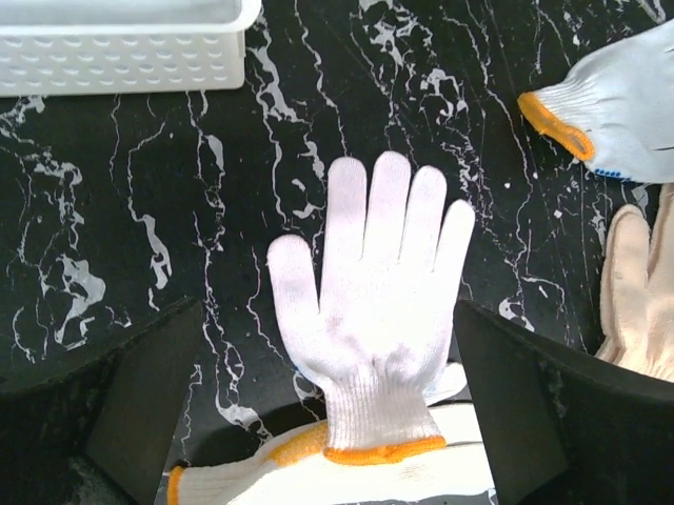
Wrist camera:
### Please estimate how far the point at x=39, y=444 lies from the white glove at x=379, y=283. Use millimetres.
250 mm.

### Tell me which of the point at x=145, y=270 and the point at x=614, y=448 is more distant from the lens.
The point at x=145, y=270.

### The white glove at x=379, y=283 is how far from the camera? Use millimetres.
303 mm.

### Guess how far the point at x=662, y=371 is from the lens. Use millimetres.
318 mm.

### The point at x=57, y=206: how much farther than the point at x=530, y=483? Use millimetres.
188 mm.

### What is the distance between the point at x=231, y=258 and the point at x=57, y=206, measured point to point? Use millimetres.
123 mm.

